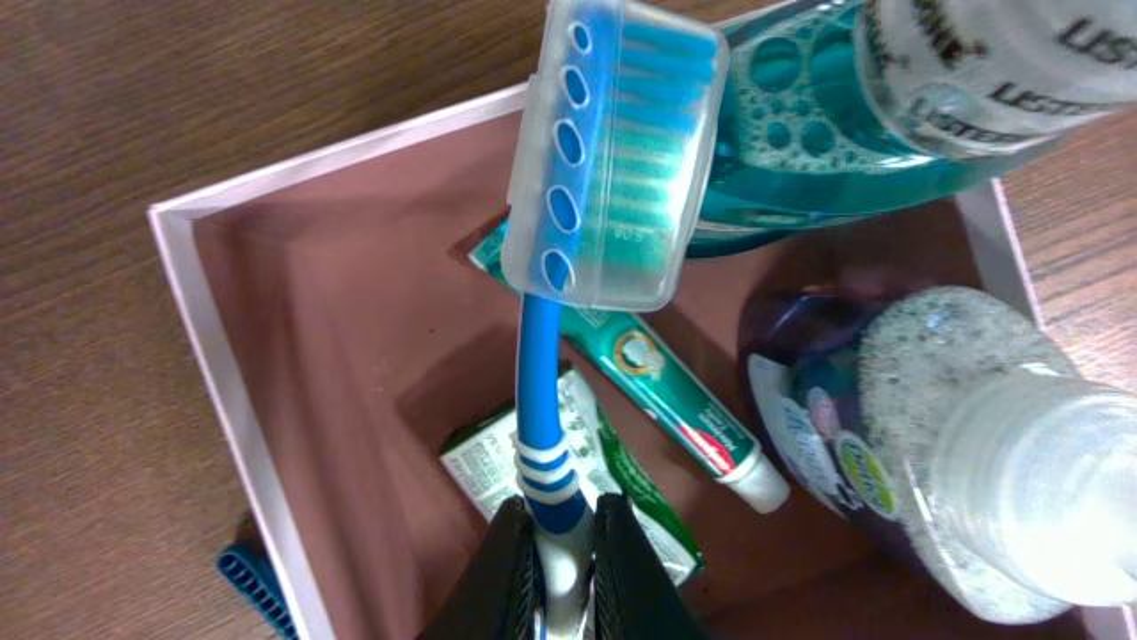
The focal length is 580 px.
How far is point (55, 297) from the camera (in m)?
0.220
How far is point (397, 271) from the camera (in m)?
0.222
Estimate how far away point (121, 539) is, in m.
0.223
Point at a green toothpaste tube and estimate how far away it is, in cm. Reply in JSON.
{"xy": [610, 336], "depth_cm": 20.8}
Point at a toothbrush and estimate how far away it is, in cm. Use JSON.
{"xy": [626, 86], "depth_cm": 7.9}
